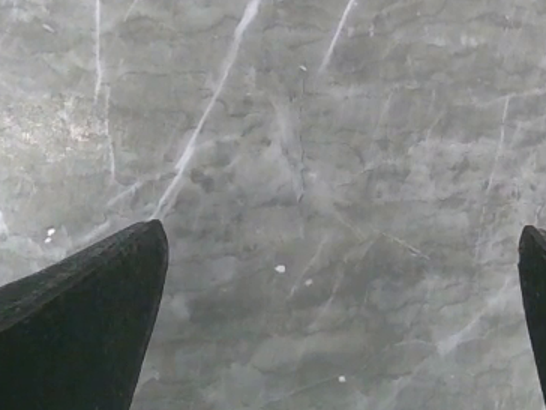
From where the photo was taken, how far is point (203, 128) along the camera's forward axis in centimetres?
21.4

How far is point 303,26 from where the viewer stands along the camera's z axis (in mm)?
221

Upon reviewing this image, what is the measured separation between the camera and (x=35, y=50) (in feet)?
0.665

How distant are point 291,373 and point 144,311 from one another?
94 mm

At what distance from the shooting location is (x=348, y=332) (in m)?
0.227

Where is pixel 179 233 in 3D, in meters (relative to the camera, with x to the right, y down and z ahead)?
(-0.029, 0.009, 0.213)

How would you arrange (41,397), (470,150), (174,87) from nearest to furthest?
(41,397) < (174,87) < (470,150)

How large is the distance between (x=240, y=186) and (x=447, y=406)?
0.111 m

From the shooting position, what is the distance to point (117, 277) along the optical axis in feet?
0.409

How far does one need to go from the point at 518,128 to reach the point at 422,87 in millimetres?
44

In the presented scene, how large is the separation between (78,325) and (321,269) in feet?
0.408

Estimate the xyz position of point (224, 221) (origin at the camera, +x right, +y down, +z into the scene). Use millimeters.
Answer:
(-15, 5, 217)

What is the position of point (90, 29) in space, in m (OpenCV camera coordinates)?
(-0.055, -0.054, 0.206)

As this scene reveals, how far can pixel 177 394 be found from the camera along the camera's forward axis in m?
0.215

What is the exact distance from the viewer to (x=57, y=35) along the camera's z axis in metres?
0.204

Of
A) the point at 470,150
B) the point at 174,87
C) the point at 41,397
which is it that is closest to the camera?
the point at 41,397

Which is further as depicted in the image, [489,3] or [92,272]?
[489,3]

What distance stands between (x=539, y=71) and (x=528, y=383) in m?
0.123

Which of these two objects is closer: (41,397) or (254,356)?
(41,397)

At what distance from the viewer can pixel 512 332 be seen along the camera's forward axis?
242mm

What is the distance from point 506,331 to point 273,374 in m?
0.091

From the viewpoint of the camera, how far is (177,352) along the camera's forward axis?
0.215m

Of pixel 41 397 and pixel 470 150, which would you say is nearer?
pixel 41 397
